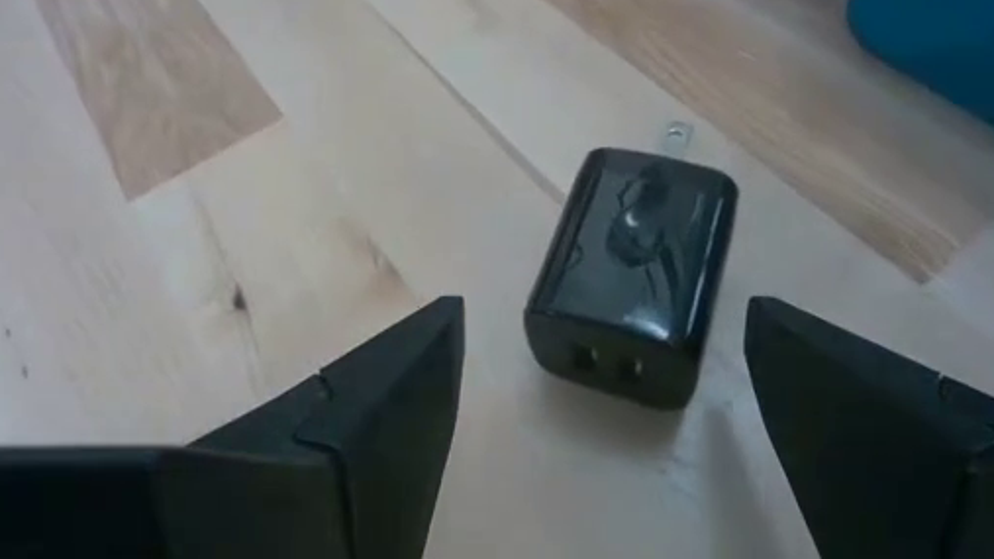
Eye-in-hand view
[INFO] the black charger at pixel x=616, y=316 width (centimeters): 3.0
